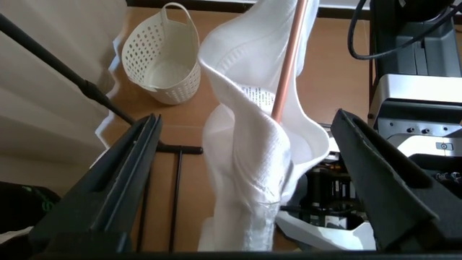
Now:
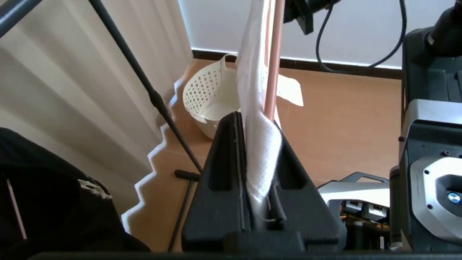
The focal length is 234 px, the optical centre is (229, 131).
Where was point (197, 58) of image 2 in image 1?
[132, 6]
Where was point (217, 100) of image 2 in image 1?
[163, 58]
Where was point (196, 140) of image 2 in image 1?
[149, 107]
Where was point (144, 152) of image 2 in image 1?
[91, 131]
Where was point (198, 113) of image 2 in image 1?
[144, 76]
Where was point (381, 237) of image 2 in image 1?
[336, 181]
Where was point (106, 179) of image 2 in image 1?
[52, 173]
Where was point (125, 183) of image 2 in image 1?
[77, 169]
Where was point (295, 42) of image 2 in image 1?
out of view
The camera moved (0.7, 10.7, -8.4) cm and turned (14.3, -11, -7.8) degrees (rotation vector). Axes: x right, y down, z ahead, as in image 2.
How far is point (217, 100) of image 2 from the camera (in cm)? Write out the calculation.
Match in image 1: (163, 58)
Lens distortion: small
With the camera's turn undone = (163, 58) rotated by (-14.3, 11, 7.8) degrees = (217, 115)
Parallax in y = 115 − 100 = 15 px
Pixels from centre = 115 − 131 = -16 px
Depth = (focal length × move down − pixels from centre × move ahead) ÷ parallax = (234 × 10.7 − (-16) × (-8.4)) ÷ 15 = (2503.8 − 134.4) ÷ 15 = 2369.4 ÷ 15 = 158.0 cm
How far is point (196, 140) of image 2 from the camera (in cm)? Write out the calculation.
Match in image 1: (149, 107)
Lens distortion: small
With the camera's turn undone = (149, 107) rotated by (-14.3, 11, 7.8) degrees = (197, 158)
Parallax in y = 158 − 140 = 18 px
Pixels from centre = 158 − 131 = 27 px
Depth = (focal length × move down − pixels from centre × move ahead) ÷ parallax = (234 × 10.7 − 27 × (-8.4)) ÷ 18 = (2503.8 − (-226.8)) ÷ 18 = 2730.6 ÷ 18 = 151.7 cm
